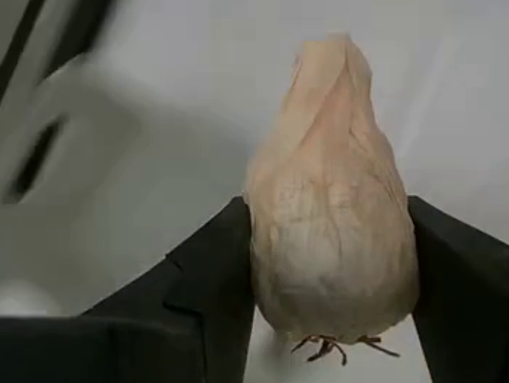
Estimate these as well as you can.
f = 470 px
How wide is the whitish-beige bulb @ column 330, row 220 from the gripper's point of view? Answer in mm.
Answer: 31 mm.
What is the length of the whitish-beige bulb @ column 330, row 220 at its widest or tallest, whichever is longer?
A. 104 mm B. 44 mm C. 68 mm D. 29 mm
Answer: C.
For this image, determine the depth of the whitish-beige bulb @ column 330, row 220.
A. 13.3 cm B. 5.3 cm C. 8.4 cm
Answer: C.
